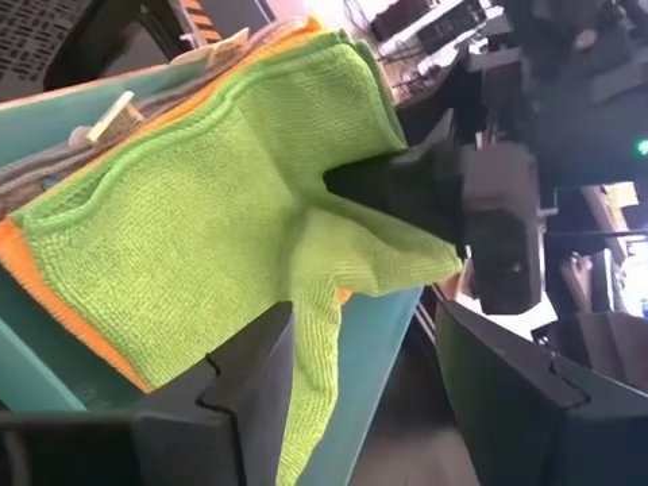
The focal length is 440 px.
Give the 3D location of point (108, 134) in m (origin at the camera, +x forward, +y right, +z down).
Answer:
(0.163, -0.080, -0.040)

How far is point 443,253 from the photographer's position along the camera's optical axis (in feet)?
0.69

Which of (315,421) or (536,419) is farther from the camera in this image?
(315,421)

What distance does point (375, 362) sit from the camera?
247 mm

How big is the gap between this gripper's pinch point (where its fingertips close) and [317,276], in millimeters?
103

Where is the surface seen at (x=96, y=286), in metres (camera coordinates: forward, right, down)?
(0.149, -0.078, 0.015)

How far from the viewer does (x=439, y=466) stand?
368mm

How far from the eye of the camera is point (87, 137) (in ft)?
0.52

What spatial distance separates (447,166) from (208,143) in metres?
0.10

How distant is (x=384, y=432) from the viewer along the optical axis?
1.078 ft

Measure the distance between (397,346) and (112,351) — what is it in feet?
0.52

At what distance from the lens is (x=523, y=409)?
0.220ft

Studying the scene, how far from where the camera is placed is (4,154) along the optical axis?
5.56 inches

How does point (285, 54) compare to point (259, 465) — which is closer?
point (259, 465)

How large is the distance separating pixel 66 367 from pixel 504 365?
172mm

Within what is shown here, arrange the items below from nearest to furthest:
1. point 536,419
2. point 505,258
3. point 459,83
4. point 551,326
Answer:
point 536,419 → point 505,258 → point 459,83 → point 551,326

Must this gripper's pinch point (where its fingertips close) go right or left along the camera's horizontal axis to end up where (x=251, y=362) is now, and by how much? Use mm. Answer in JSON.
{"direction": "left", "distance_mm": 23}

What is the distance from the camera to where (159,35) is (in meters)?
0.26

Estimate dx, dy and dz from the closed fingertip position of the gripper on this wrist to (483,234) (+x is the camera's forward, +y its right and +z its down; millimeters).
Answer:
(26, 39, -23)

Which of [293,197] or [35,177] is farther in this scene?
[293,197]

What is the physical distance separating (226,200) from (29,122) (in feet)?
0.25

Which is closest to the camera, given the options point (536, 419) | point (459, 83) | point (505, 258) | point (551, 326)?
point (536, 419)

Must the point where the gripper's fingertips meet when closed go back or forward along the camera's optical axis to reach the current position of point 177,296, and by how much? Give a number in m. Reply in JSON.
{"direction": "forward", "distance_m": 0.065}

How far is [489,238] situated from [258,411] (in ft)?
0.31

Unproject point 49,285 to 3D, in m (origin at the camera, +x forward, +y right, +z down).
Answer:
(0.138, -0.087, 0.013)

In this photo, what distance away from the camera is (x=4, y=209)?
14.4 centimetres
